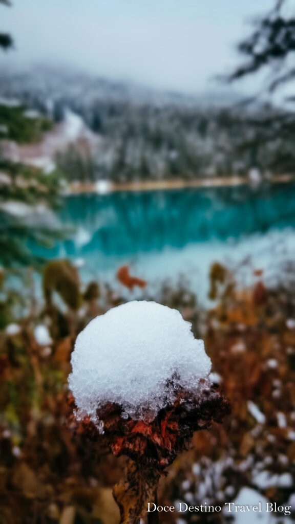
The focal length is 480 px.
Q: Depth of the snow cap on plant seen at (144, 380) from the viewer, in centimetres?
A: Maybe 18.2 cm.
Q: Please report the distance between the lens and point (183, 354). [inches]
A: The camera is 7.5 in from point (183, 354).
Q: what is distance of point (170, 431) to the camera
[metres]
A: 0.172 m.
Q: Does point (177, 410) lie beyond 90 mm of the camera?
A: Yes
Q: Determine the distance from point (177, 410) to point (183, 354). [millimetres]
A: 22 mm or so.
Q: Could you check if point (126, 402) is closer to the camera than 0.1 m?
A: No
